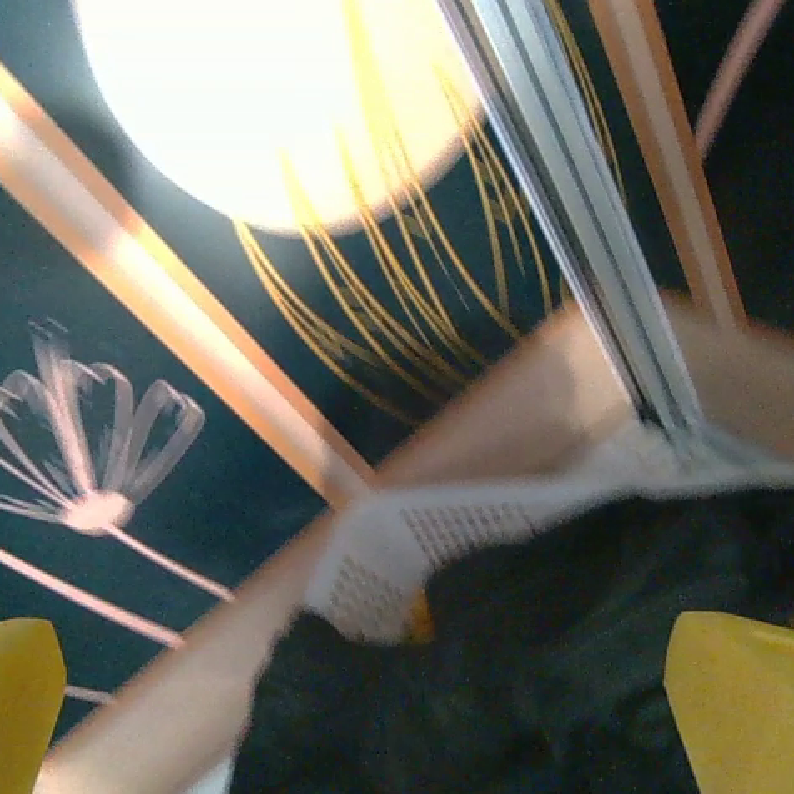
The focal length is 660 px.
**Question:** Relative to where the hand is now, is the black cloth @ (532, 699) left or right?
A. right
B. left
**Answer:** A

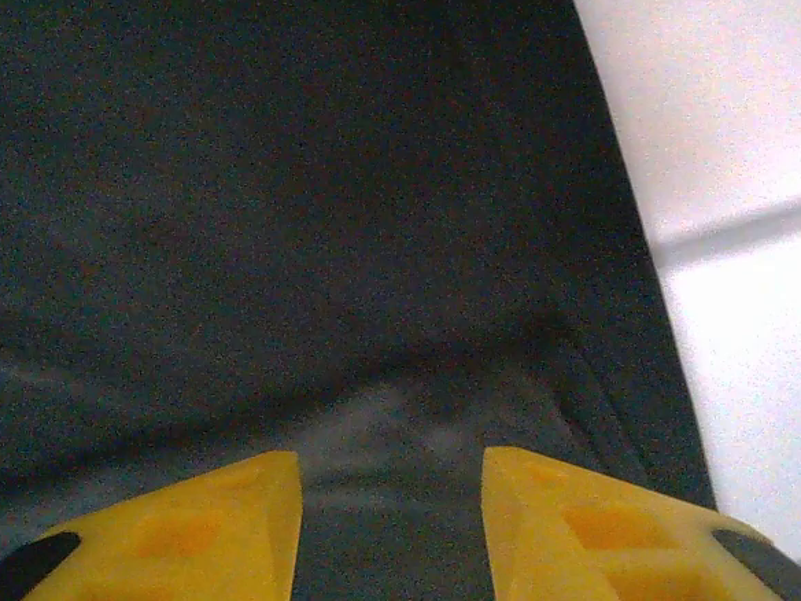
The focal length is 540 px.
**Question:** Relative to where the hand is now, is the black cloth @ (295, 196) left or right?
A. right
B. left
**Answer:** B

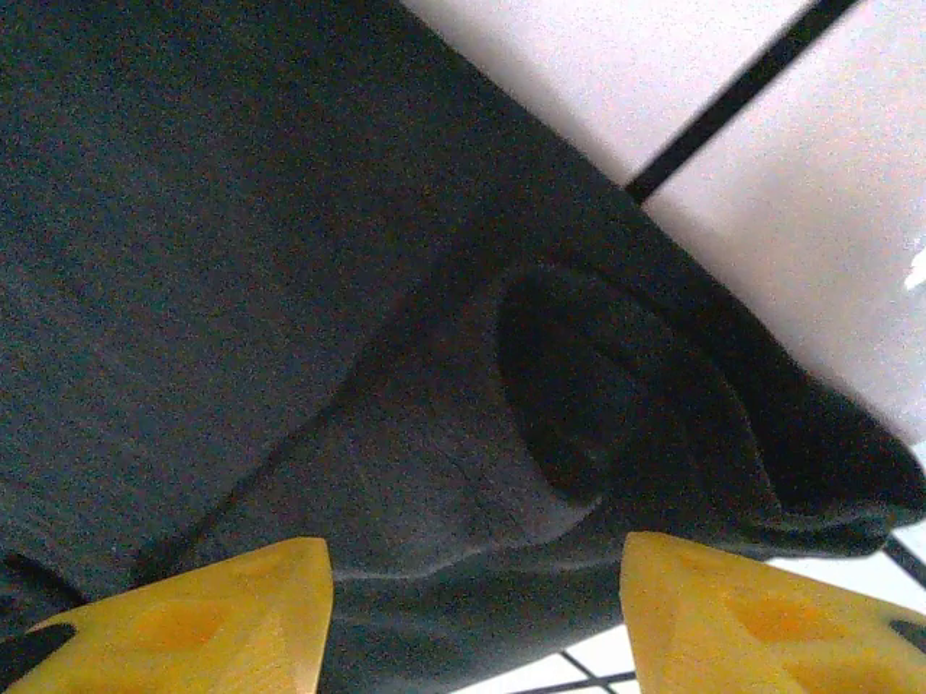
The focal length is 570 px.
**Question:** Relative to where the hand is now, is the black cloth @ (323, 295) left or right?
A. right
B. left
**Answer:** B

